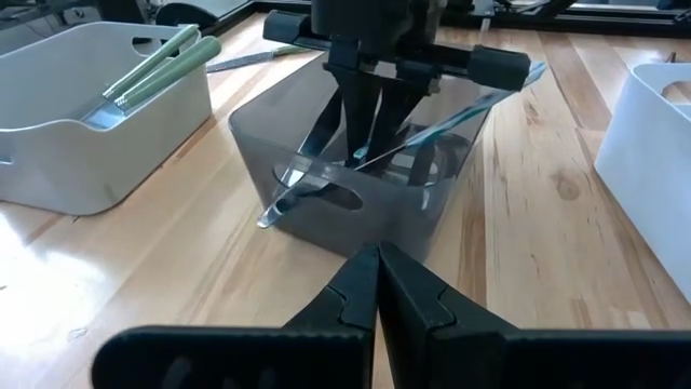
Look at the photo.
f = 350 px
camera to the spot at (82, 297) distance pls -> Around 215 millimeters.
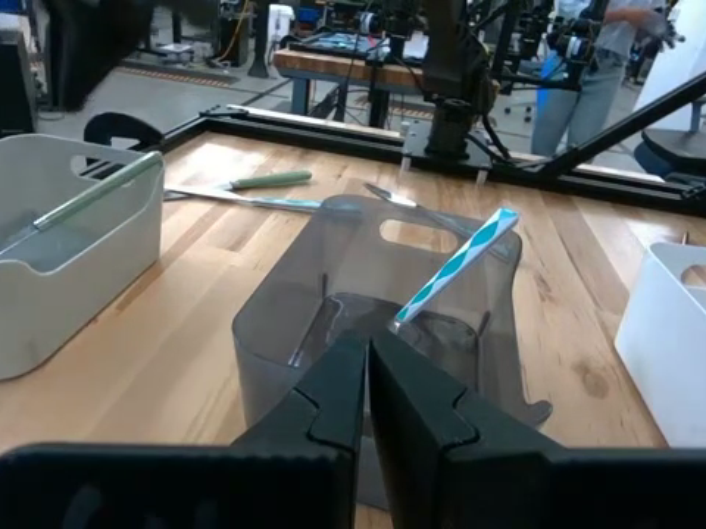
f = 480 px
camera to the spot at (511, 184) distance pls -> Around 680 millimeters.
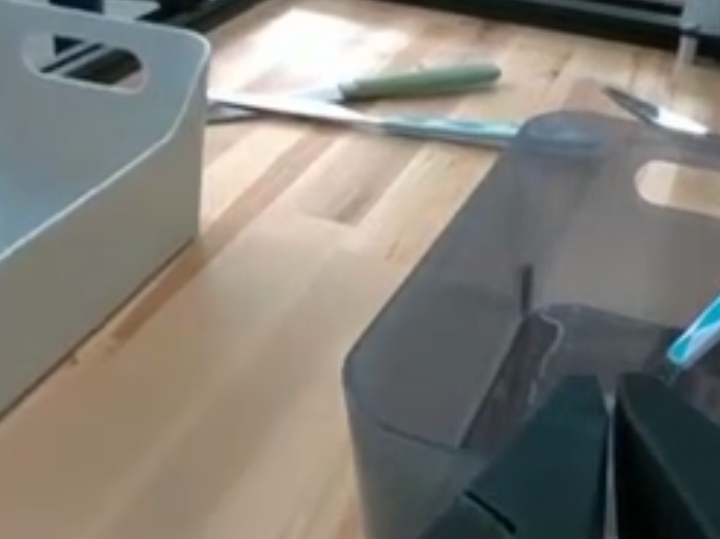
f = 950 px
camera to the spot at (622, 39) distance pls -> Around 668 millimeters.
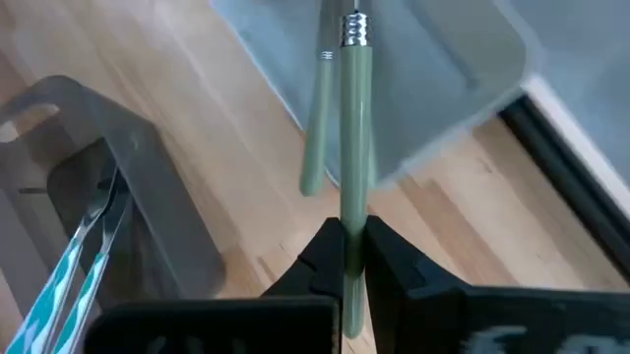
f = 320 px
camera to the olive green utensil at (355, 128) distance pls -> Around 91 millimeters.
